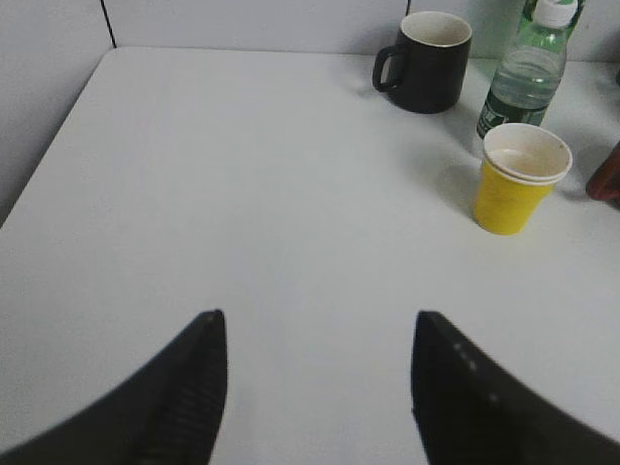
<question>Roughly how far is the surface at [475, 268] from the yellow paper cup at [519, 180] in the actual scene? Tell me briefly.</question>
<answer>Approximately 8.4 cm.</answer>
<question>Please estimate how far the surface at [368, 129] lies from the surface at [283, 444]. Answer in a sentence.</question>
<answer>The distance is about 35.7 cm.</answer>
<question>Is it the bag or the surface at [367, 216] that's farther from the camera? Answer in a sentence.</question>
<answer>I can't see the bag here.</answer>
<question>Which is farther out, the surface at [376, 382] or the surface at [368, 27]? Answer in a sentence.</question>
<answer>The surface at [368, 27] is more distant.</answer>
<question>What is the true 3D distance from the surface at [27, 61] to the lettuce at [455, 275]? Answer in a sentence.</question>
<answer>I don't see any lettuce in this image.</answer>
